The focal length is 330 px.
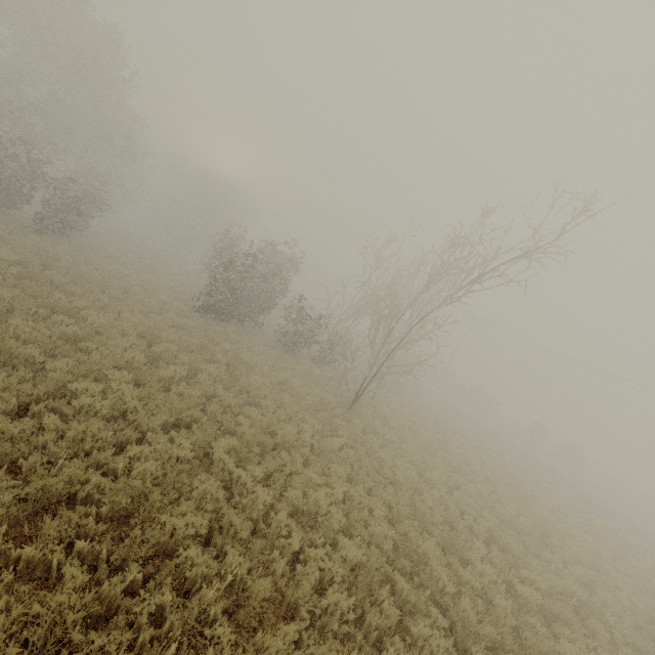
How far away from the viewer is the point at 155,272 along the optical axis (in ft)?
85.7

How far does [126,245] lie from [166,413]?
99.2ft

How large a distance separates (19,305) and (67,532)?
832cm

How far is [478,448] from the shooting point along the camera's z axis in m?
20.5

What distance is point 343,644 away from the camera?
514 cm

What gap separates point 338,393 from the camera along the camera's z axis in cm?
1788

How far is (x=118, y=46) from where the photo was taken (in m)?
25.1

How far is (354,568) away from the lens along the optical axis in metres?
6.57

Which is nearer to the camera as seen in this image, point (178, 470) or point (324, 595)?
point (324, 595)

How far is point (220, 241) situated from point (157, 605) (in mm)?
23766

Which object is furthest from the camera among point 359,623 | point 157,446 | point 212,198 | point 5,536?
point 212,198

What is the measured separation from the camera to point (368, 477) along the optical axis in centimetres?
980

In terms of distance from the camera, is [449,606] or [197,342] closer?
[449,606]

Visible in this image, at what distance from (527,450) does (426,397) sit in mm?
11308

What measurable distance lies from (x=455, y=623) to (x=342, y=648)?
255 centimetres

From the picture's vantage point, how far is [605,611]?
9.09 metres

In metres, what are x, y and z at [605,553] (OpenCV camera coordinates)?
(11.30, 9.18, 13.32)

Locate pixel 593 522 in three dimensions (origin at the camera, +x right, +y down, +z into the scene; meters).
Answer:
(13.94, 10.23, 17.19)

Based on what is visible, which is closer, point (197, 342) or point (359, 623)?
point (359, 623)

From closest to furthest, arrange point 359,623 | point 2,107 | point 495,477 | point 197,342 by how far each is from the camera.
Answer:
point 359,623, point 197,342, point 495,477, point 2,107

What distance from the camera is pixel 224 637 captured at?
14.6 ft

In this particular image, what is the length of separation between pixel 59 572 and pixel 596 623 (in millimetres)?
11523
